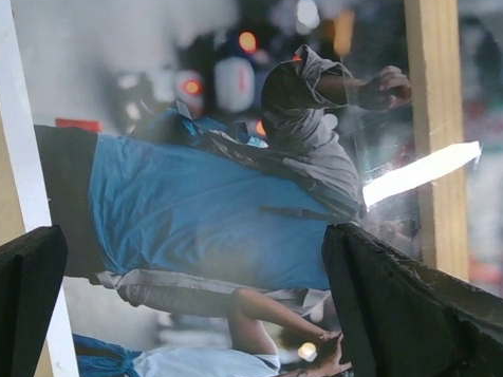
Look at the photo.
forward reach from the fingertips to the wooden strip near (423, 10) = 10 cm
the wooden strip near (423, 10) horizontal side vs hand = Right
